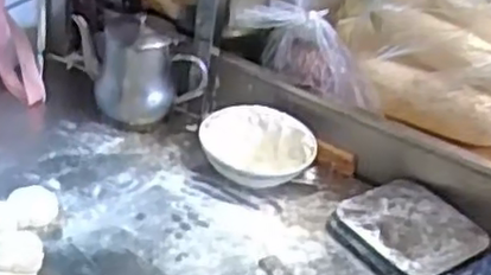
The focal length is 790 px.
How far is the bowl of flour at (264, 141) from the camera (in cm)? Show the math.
Edges: (200, 144), (317, 144)
True size ≈ 16.3 cm
Size in the image = 317 − 200 = 117 px
Depth = focal length × true size ÷ size in the image = 790 × 16.3 ÷ 117 = 110.1 cm
